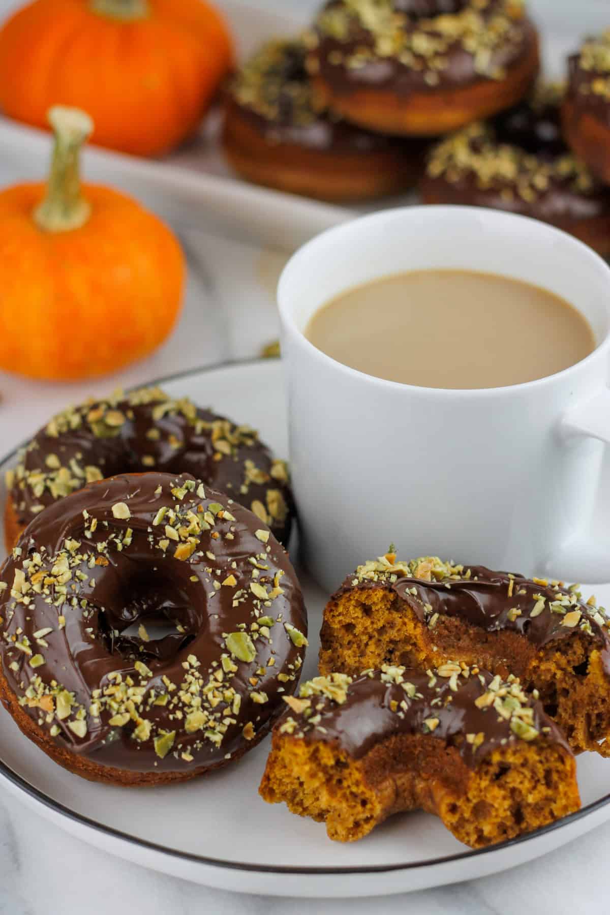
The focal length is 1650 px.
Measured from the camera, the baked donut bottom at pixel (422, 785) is 390 mm away.
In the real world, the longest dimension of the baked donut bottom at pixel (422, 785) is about 74 mm.
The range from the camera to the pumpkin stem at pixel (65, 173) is 548 mm.
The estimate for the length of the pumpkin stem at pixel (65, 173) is 41 mm.
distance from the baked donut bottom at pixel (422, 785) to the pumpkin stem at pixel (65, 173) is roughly 256 mm
